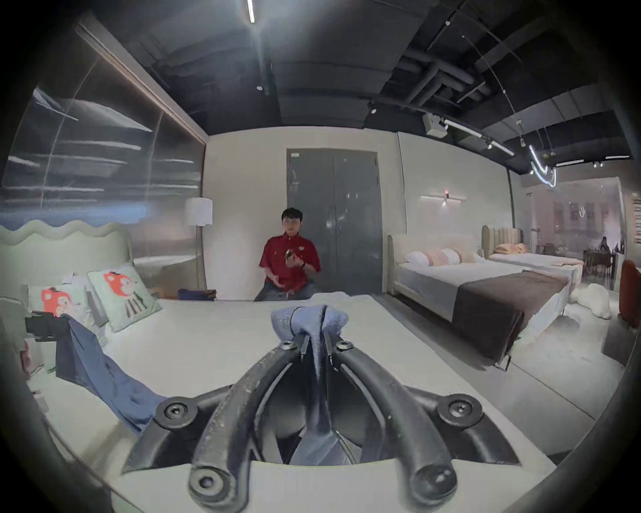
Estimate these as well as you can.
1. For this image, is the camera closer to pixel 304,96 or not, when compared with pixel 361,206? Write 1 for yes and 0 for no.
1
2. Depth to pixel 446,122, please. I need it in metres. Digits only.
1.92
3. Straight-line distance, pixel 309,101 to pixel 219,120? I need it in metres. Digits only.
1.72
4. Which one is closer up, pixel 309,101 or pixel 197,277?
pixel 309,101
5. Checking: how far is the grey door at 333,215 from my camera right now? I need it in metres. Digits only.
2.78
